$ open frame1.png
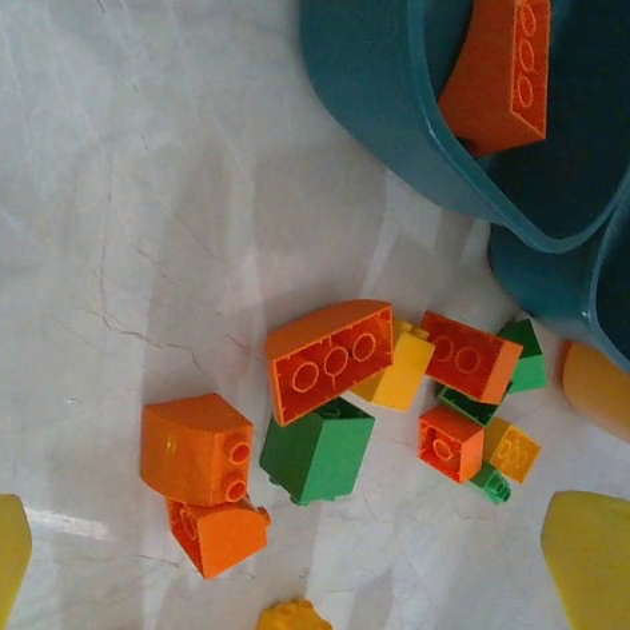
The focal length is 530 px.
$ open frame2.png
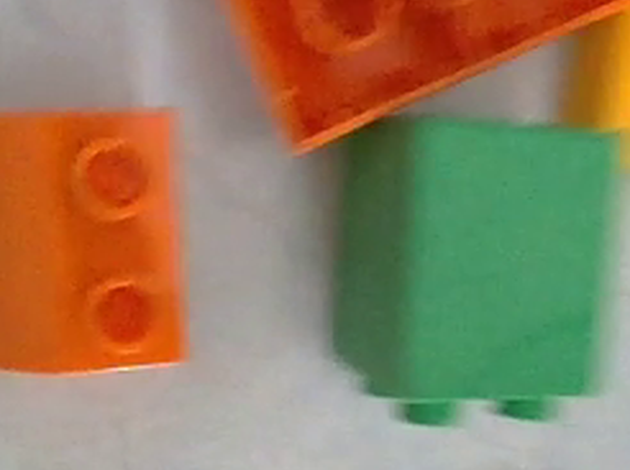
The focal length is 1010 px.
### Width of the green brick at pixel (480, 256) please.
~43 mm

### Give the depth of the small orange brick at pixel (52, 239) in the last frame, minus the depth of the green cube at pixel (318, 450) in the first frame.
-97 mm

